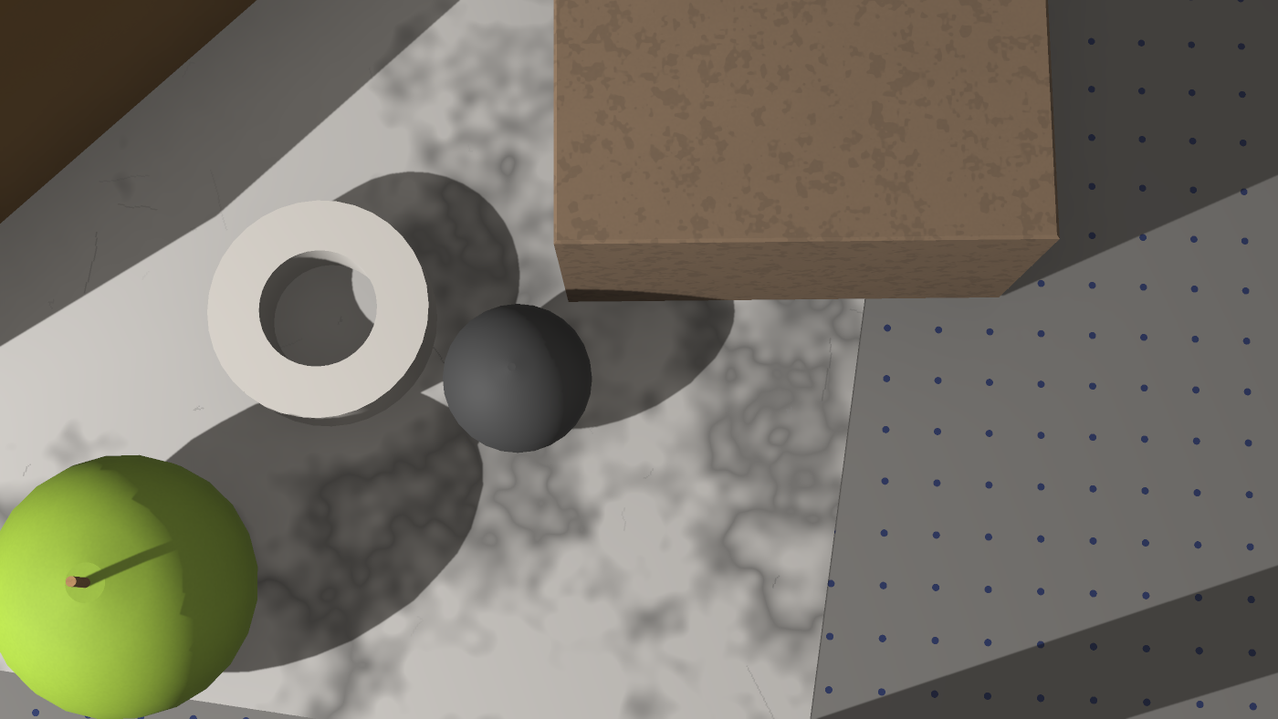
Looking at this photo, what's the depth of the ball near (517, 378), in cm? Just the number. 43.8
Kindly provide the distance between pixel (1062, 180) and the ball near (517, 378). Report lengths in cm. Just the number. 16.9
Is distance camera to pixel (1062, 180) smaller than 20 cm? No
What distance is pixel (908, 143) from the camera at, in cm? Just the number. 41.2
Work out how far pixel (362, 614) is from the camera's viewpoint. Report lengths in cm. Just the number. 46.9
camera to pixel (546, 69) distance pls
Report lengths in cm. Just the number. 49.3
Please give distance of pixel (824, 114) from pixel (546, 69). Report lengths in cm. Just the number. 11.0
How far away from the viewer does pixel (684, 56) sit, in cm? Just the number. 41.6
